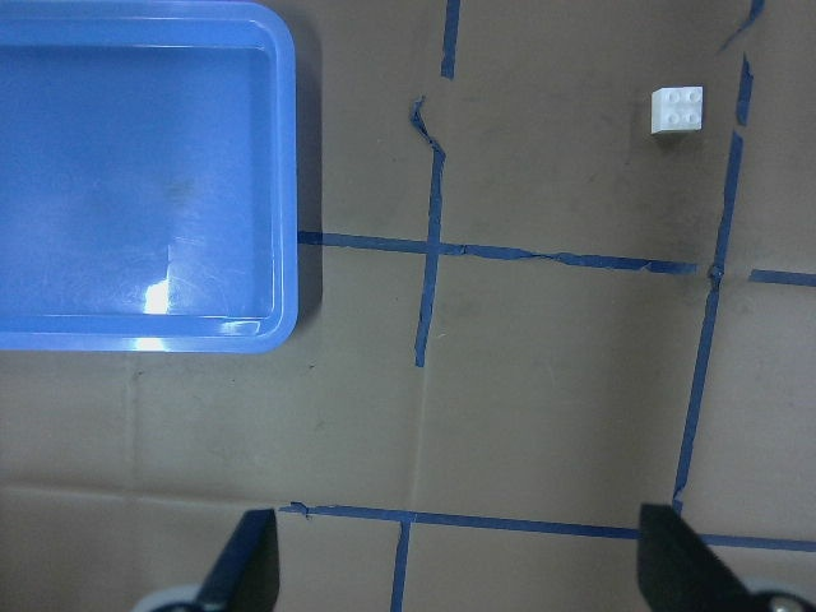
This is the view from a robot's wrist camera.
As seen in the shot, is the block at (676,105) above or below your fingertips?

The block at (676,105) appears above the fingertips in the shot.

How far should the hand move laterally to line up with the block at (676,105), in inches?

I'd say 7.4in right.

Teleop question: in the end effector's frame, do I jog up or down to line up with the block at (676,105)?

Shift up.

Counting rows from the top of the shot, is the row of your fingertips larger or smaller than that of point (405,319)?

The row number is larger for the fingertips.

